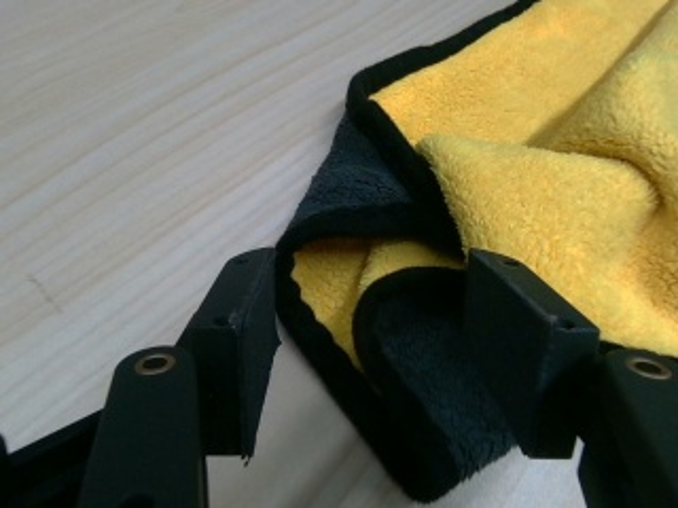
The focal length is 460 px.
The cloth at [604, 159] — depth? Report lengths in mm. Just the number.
161
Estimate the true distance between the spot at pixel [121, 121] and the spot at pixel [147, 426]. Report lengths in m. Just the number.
0.161
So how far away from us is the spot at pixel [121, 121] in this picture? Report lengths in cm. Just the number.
18.3
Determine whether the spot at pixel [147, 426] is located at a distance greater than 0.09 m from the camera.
no
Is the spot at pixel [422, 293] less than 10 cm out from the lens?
no
